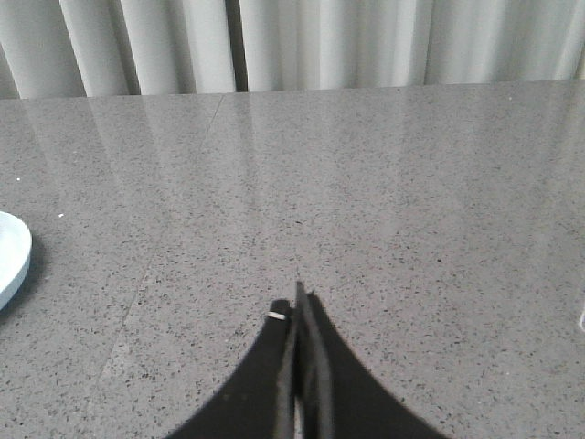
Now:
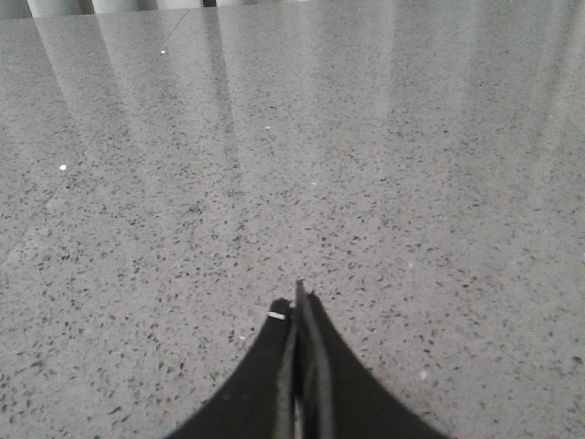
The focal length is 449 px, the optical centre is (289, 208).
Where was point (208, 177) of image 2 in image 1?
[248, 298]
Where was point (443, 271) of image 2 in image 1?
[427, 405]
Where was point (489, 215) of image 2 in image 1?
[466, 351]
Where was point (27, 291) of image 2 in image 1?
[120, 405]
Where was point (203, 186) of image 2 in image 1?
[244, 307]
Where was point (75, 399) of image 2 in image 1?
out of view
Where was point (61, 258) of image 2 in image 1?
[142, 376]
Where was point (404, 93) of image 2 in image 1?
[408, 210]
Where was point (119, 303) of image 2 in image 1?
hidden
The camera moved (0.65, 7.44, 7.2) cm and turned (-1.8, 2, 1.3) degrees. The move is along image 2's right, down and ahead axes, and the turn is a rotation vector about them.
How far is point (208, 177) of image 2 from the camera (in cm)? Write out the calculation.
Match in image 1: (248, 298)
Lens distortion: small
Corrected for the turn = (248, 298) rotated by (1.8, -2, -1.3) degrees = (234, 285)
Parallax in y = 285 - 177 = 108 px
Pixels from centre = 285 - 208 = 77 px
Depth = (focal length * move down - pixels from centre * move ahead) / parallax = (449 * 7.44 - 77 * 7.2) / 108 = (3340.56 - 554.4) / 108 = 2786.16 / 108 = 25.8 cm
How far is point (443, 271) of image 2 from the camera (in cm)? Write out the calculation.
Match in image 1: (427, 405)
Lens distortion: small
Corrected for the turn = (427, 405) rotated by (1.8, -2, -1.3) degrees = (413, 384)
Parallax in y = 384 - 271 = 113 px
Pixels from centre = 384 - 208 = 176 px
Depth = (focal length * move down - pixels from centre * move ahead) / parallax = (449 * 7.44 - 176 * 7.2) / 113 = (3340.56 - 1267.2) / 113 = 2073.36 / 113 = 18.3 cm
